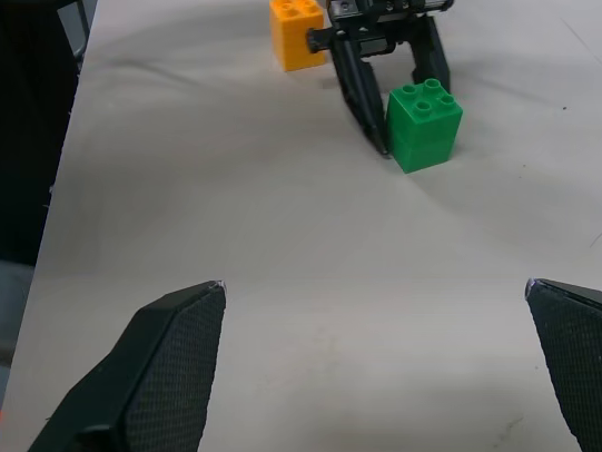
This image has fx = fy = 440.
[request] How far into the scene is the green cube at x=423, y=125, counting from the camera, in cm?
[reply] about 23.1 cm
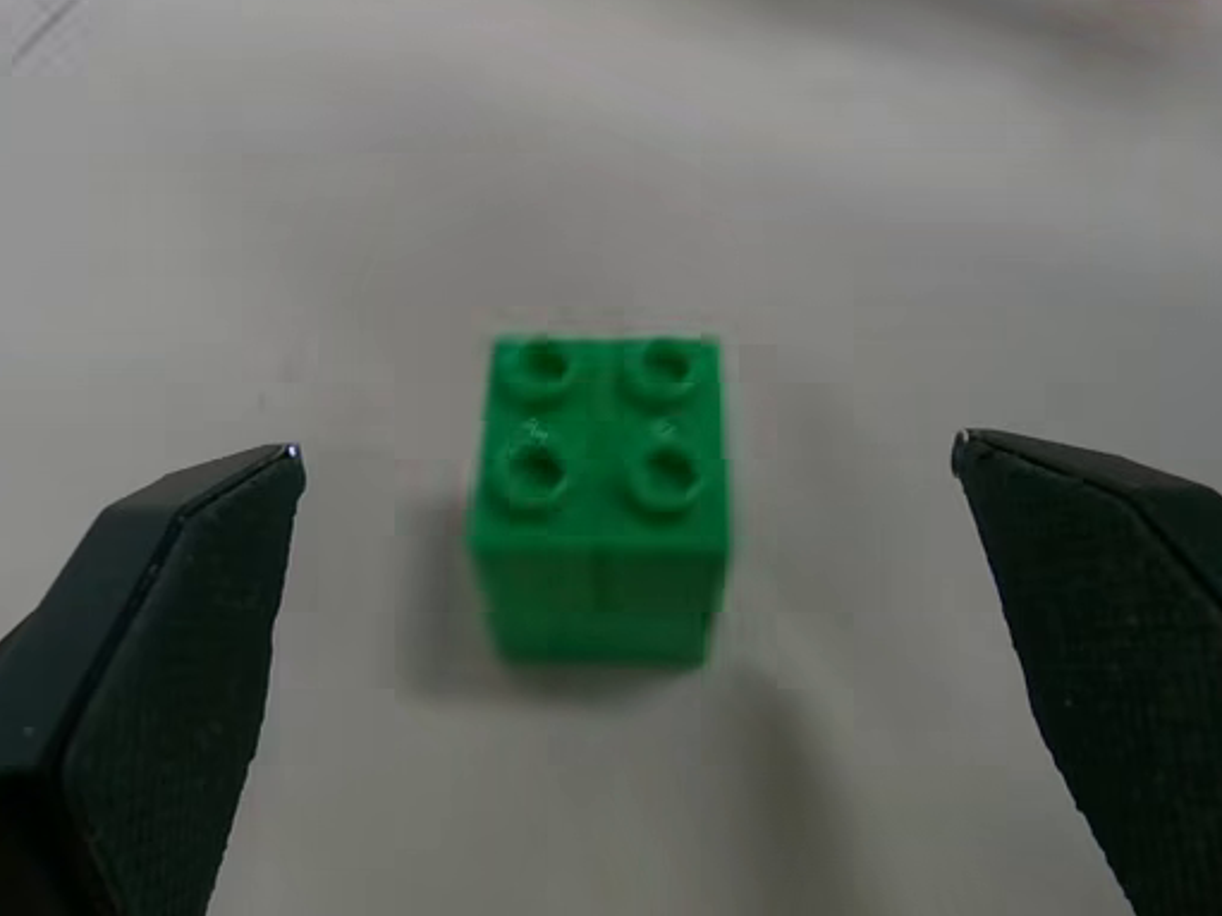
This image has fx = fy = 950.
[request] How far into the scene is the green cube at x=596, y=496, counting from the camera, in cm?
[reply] about 11.8 cm
